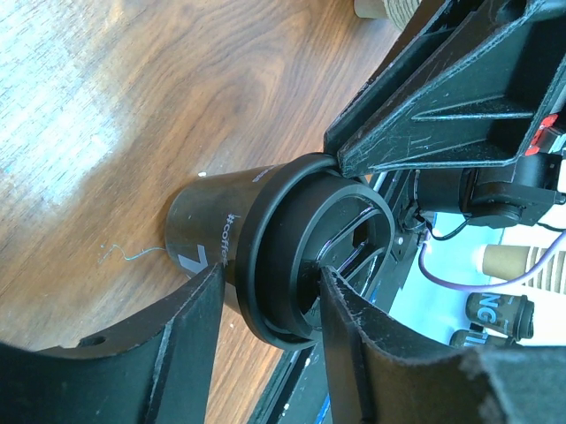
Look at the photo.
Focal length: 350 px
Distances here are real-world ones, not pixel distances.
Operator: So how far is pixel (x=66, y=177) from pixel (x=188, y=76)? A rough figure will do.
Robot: about 90 millimeters
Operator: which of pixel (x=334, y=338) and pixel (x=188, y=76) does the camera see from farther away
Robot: pixel (x=188, y=76)
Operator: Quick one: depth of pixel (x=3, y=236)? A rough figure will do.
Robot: about 148 millimeters
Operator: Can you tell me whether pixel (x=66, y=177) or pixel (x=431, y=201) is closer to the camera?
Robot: pixel (x=66, y=177)
